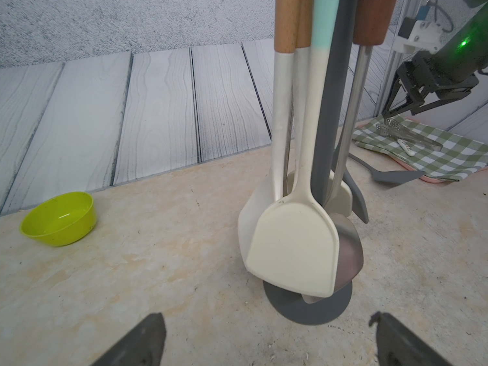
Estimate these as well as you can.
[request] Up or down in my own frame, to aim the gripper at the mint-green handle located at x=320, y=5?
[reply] Move the gripper up.
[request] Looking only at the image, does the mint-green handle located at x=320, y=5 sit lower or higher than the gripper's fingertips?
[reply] In the image, the mint-green handle located at x=320, y=5 appears higher than the gripper's fingertips.
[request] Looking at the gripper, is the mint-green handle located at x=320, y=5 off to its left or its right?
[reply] From what I can see, right.
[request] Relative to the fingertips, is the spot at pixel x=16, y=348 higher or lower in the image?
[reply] The spot at pixel x=16, y=348 is lower in the image.
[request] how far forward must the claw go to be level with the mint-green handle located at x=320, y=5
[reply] 10.0 centimeters.
